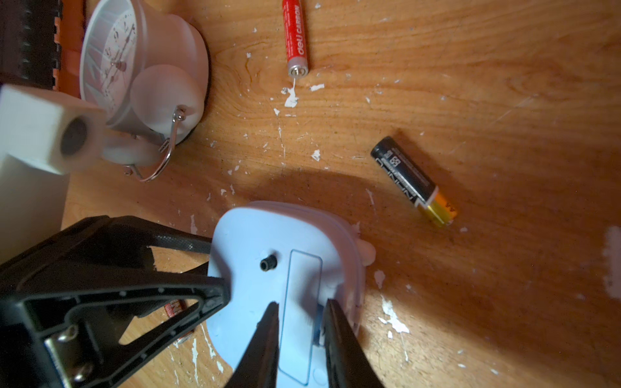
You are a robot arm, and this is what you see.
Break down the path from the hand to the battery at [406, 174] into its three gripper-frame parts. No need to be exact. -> 50 mm to the right; 46 mm up; 37 mm forward
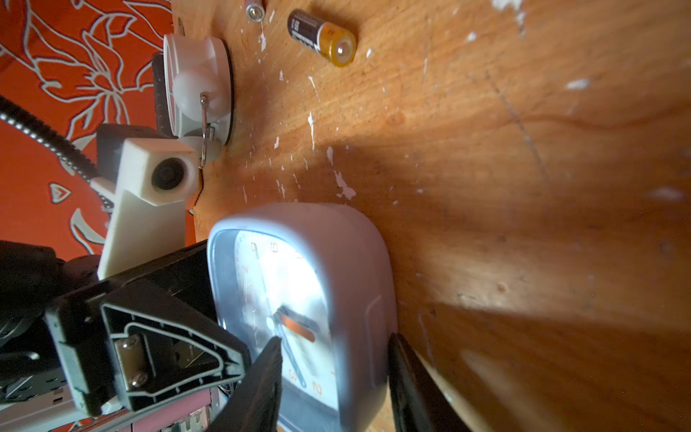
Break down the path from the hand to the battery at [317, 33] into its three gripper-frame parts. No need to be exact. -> 10 mm to the left; 106 mm up; 70 mm forward
